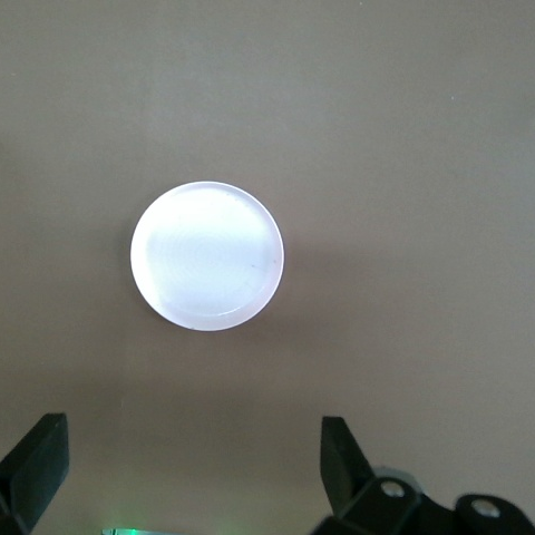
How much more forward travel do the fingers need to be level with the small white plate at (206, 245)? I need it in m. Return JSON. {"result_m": 0.380}
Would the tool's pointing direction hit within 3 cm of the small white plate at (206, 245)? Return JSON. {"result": false}
